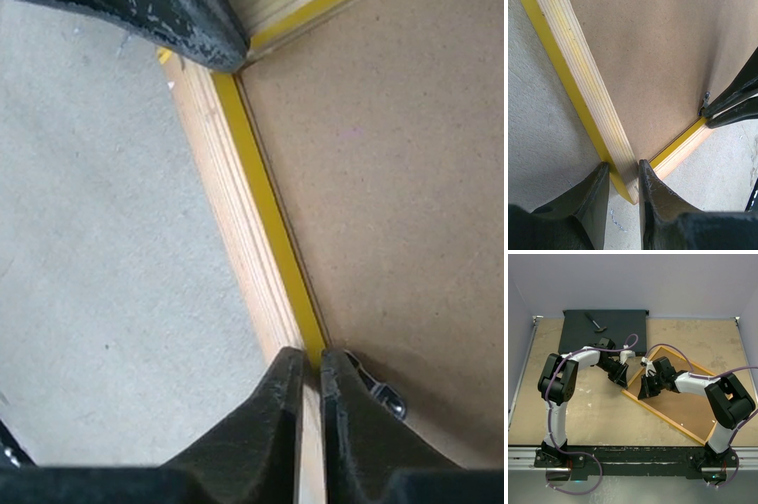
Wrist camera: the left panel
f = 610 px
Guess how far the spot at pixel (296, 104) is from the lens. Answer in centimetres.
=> 14.2cm
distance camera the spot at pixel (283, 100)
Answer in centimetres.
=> 14.4cm
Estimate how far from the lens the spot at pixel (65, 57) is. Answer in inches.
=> 8.3in
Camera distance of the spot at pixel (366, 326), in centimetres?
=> 14.5cm
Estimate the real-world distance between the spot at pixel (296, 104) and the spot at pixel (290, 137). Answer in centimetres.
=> 0.8cm
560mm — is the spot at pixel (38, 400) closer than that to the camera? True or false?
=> true
